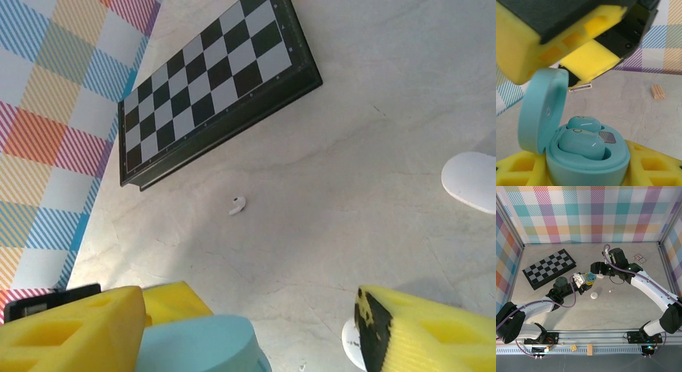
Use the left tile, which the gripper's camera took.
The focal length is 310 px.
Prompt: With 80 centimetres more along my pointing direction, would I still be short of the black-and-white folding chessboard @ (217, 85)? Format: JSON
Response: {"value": false}

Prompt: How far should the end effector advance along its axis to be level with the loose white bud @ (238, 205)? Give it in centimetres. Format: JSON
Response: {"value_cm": 27.8}

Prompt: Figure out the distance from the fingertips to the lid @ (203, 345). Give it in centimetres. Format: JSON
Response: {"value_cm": 1.9}

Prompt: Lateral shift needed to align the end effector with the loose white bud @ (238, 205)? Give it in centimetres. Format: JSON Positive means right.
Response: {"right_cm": -1.1}

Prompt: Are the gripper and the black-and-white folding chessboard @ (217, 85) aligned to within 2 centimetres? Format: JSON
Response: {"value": false}

